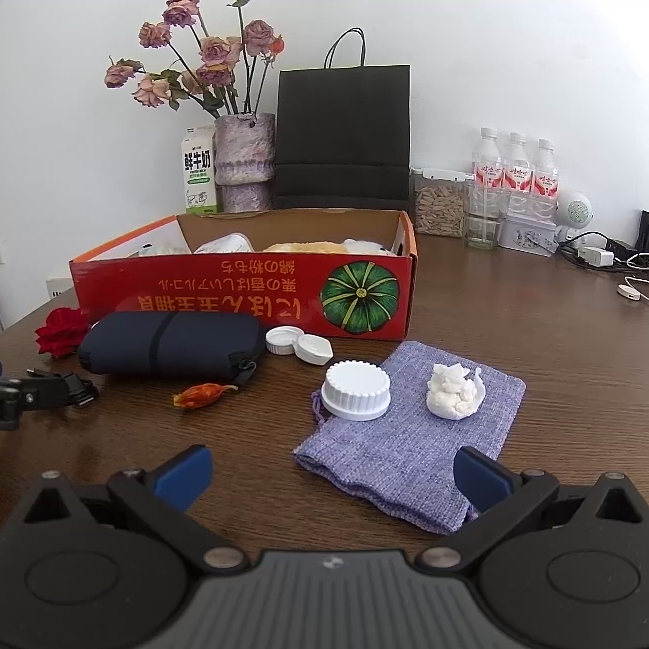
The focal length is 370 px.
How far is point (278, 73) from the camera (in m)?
0.61
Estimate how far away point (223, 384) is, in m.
0.24
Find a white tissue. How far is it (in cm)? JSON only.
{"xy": [457, 397], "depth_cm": 20.9}
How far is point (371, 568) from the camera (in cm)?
5.3
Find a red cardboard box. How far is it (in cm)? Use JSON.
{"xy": [334, 296], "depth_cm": 27.8}
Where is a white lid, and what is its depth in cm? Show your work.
Location: (354, 393)
Edge pixels: (324, 382), (390, 399)
Apparent span = sqrt((390 - 324)**2 + (399 - 382)**2) = 68 px
Real span ~ 3.9 cm
Depth = focal length * real span / apparent span = 370 * 3.9 / 68 = 21.2 cm
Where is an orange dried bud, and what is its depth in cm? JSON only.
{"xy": [196, 397], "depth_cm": 21.7}
